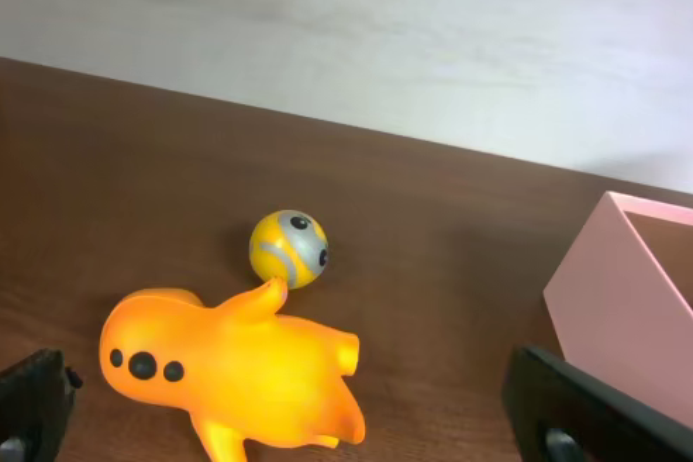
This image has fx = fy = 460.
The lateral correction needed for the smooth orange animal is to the left.
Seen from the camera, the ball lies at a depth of 31 centimetres.
